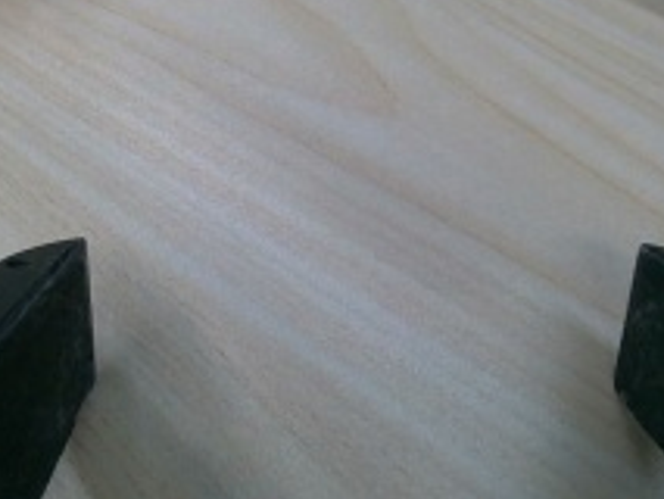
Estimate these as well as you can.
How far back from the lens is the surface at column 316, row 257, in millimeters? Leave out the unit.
113
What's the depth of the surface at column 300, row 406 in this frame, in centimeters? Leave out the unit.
10.2
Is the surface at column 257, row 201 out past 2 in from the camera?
Yes
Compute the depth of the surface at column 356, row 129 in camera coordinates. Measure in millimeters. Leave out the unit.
126
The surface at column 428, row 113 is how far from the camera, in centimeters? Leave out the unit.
12.8
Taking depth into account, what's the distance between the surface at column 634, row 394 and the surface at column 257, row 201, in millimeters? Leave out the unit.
65
